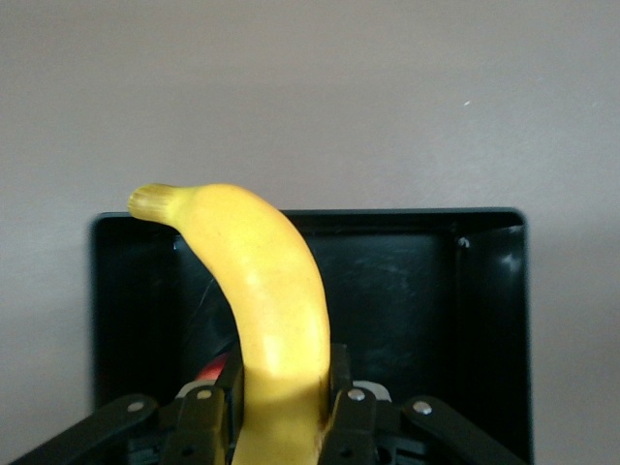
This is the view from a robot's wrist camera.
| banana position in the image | (x=266, y=301) |
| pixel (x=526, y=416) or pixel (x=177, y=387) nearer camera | Pixel (x=526, y=416). |
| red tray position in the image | Can't see any red tray. |
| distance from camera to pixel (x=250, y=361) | 139 mm. |
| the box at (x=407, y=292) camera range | 373 mm. |
